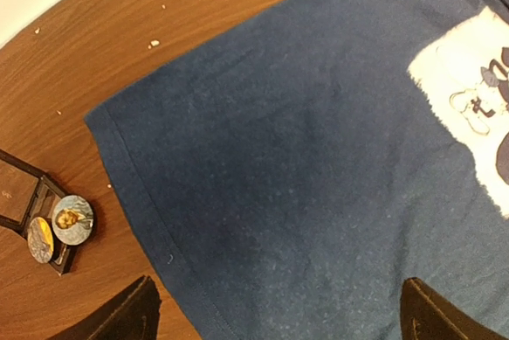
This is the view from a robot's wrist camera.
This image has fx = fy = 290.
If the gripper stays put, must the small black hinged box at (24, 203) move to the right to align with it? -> yes
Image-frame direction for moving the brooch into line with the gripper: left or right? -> right
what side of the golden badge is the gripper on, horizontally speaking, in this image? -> right
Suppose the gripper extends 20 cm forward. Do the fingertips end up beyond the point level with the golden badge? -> yes
